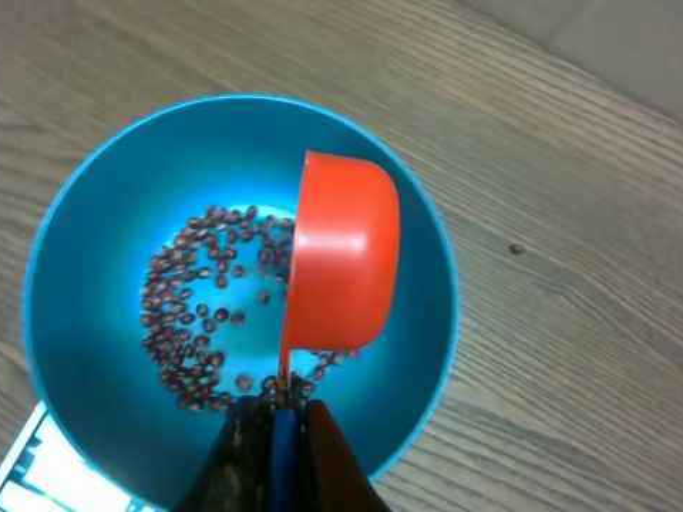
- Estimate depth: the spot at pixel (235, 43).
[a] 11 cm [b] 32 cm [c] 18 cm
- b
- Estimate depth: the spot at pixel (40, 370).
[a] 6 cm [b] 25 cm [c] 9 cm [d] 15 cm
- d
- Estimate depth: the spot at pixel (417, 283).
[a] 12 cm [b] 21 cm
- b
- Estimate depth: the spot at pixel (160, 268).
[a] 58 cm [b] 14 cm [c] 36 cm [d] 23 cm
- d
- Estimate depth: the spot at pixel (608, 117).
[a] 163 cm [b] 36 cm [c] 59 cm [d] 98 cm
- b
- Estimate depth: the spot at pixel (457, 91).
[a] 13 cm [b] 34 cm [c] 21 cm [d] 8 cm
- b
- Depth of the spot at pixel (423, 168) from the viewer?
[a] 61 cm [b] 16 cm [c] 32 cm
- c
- Next, the distance between the spot at pixel (608, 117) and the spot at pixel (40, 370).
[a] 39 cm [b] 20 cm
- a
